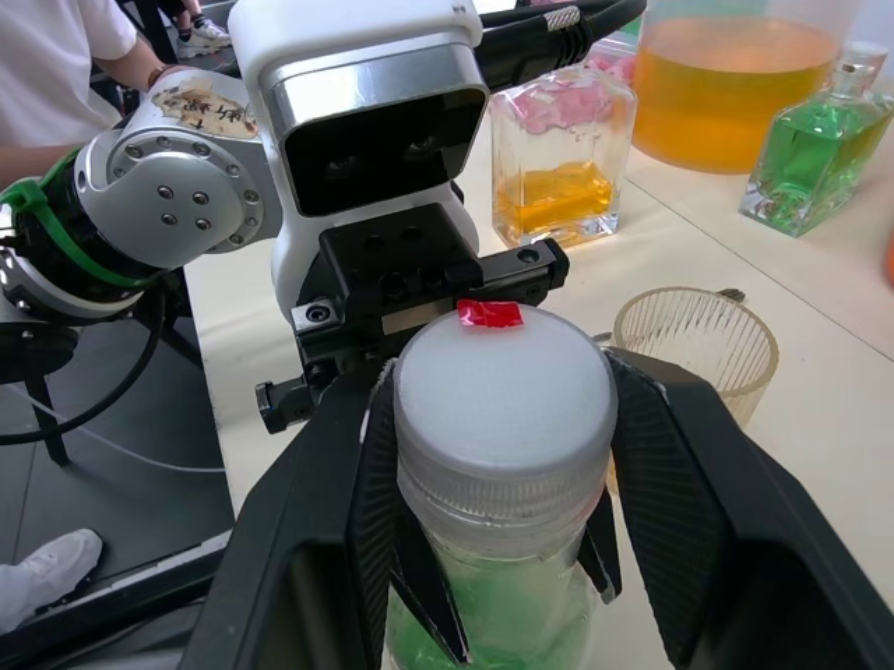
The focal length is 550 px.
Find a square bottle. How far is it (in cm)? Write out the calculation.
Pixel: (563, 159)
Edge pixels: (492, 155), (626, 155)
Apparent size = 626 - 492 = 134 px
Actual size ≈ 10.2 cm
Distance = focal length · actual size / apparent size = 550 · 10.2 / 134 = 41.9 cm
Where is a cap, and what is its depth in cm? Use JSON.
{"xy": [503, 404], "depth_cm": 8.7}
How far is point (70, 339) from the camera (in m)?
0.267
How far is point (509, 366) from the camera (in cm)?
9.2
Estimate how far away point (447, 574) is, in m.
0.111
